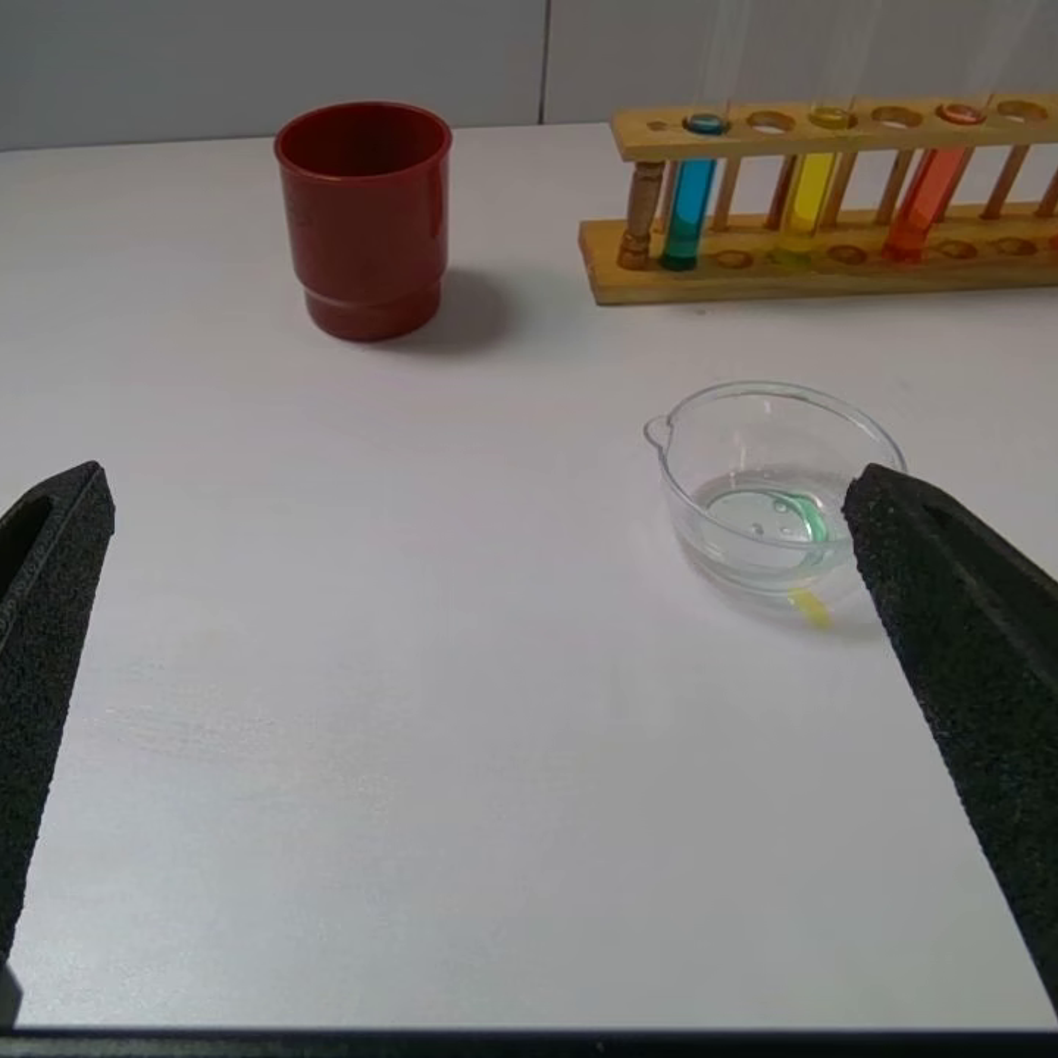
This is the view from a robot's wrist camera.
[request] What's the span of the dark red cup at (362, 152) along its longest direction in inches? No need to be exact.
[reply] 5 inches
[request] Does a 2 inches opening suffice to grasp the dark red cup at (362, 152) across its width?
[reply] No
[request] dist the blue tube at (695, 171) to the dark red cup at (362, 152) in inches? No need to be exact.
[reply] 6 inches
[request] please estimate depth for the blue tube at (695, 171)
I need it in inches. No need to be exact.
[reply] 17 inches
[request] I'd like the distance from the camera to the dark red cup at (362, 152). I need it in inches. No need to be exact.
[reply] 19 inches
